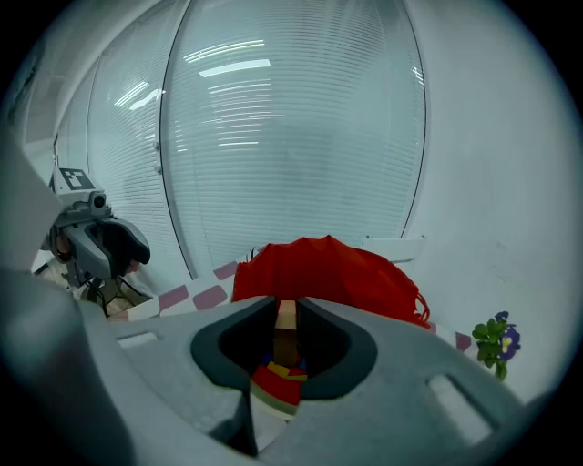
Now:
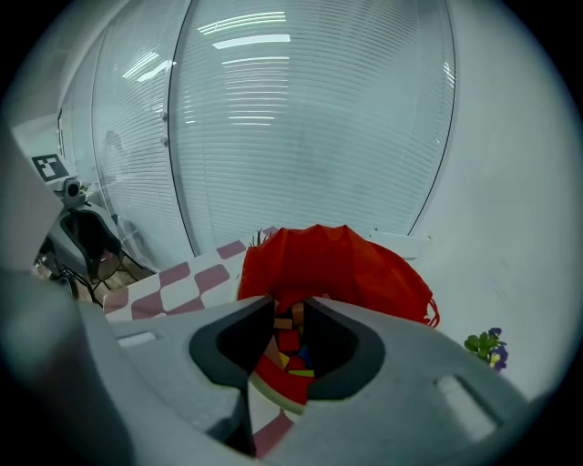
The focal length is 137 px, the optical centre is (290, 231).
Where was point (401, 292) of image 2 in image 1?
[389, 292]
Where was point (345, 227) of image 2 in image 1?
[329, 236]
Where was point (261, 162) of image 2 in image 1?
[252, 184]
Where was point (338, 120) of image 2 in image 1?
[319, 138]
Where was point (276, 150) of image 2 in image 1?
[264, 172]
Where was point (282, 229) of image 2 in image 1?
[270, 245]
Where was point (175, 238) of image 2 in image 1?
[173, 263]
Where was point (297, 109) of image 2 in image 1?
[280, 132]
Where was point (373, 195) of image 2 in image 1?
[361, 204]
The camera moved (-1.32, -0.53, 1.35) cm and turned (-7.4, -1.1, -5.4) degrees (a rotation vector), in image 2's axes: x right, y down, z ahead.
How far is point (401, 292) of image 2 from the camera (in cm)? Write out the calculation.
In image 1: (389, 292)
Lens distortion: too large to triangulate
Depth by eye ≈ 11.4 cm
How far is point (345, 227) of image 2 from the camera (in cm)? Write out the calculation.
In image 1: (329, 236)
Lens distortion: small
With the camera's turn undone = (329, 236) rotated by (7.4, 1.1, 5.4) degrees = (332, 222)
Parallax in x = 332 − 345 = -13 px
Pixels from centre = 332 − 290 = 42 px
Depth = (focal length × move right − pixels from centre × move ahead) ÷ parallax = (137 × (-1.32) − 42 × 1.35) ÷ (-13) = (-180.84 − 56.7) ÷ (-13) = -237.54 ÷ (-13) = 18.3 cm
